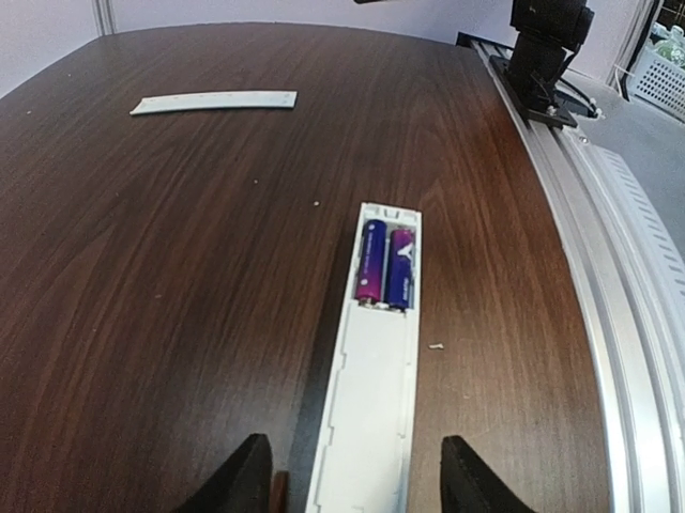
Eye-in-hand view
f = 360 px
What's the camera depth reading for the point at (484, 430)? Report lengths in metres.
0.127 meters
the camera and the point at (524, 155) more than 0.14 meters apart?
yep
how far away is the point at (334, 270) from the camera in this shot
Report lengths in metres.
0.172 meters
What's the camera depth reading for the point at (365, 462)? Report lengths in metres.
0.097 meters
